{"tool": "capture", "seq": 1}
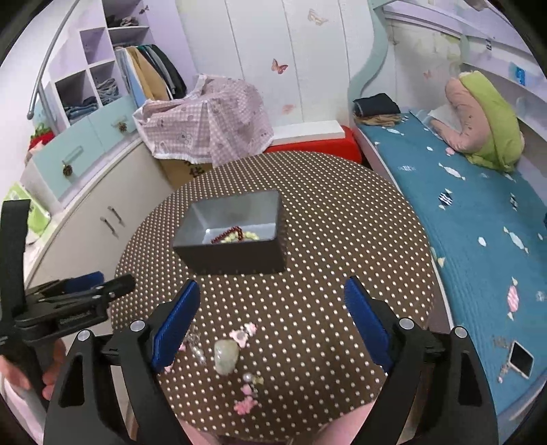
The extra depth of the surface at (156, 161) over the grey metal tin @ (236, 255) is 32 inches.
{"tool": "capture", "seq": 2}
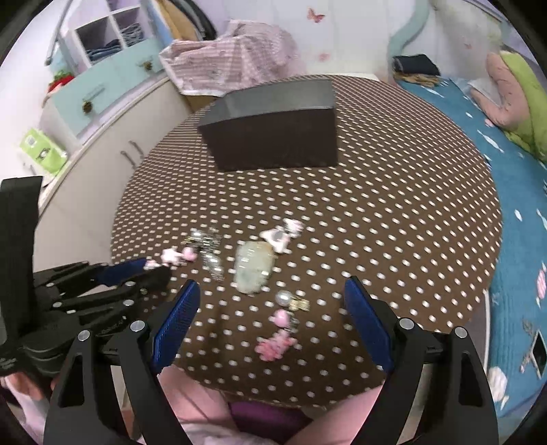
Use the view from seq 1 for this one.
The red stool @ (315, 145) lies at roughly 52 inches from the camera.
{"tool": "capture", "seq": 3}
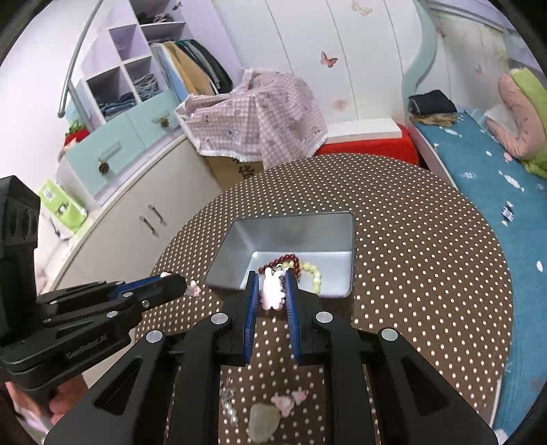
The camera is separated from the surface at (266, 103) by 33 inches.
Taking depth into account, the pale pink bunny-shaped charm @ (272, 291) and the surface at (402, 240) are 8 inches apart.
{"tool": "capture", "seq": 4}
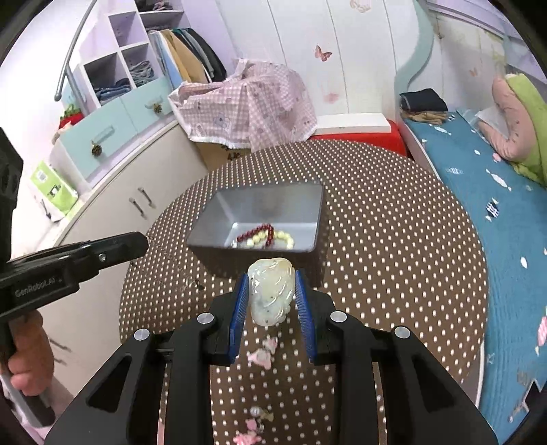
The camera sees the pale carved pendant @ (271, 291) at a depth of 5 inches.
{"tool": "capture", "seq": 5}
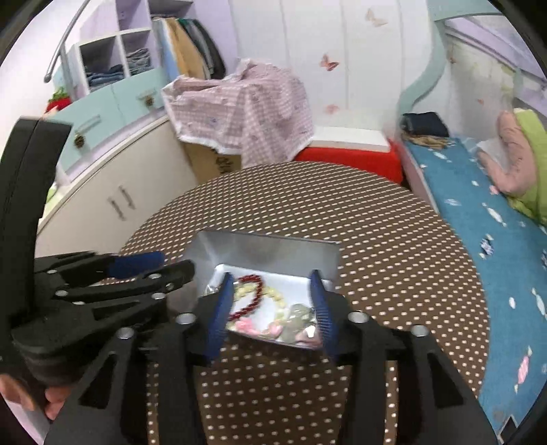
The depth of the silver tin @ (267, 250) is 8 inches.
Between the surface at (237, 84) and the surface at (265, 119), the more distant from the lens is the surface at (265, 119).
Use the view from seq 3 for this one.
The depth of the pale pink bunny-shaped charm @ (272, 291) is 5 inches.
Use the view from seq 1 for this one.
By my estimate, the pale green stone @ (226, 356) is 8 inches from the camera.
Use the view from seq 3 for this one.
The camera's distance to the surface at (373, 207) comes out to 11 inches.
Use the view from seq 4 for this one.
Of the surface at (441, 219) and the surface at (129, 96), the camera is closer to the surface at (441, 219).
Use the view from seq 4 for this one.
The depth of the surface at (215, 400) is 6 inches.
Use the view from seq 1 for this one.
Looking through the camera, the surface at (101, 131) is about 29 inches away.
